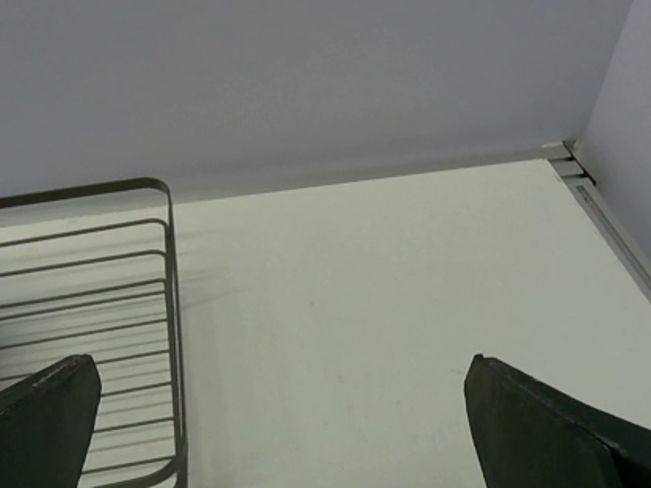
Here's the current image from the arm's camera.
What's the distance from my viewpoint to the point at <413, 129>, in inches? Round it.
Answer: 26
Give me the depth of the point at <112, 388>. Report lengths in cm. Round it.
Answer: 45
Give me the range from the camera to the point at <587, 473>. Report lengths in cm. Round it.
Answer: 9
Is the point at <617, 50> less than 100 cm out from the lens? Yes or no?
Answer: Yes.
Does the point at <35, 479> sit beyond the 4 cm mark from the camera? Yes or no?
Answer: Yes.
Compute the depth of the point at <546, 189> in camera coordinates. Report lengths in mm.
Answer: 638
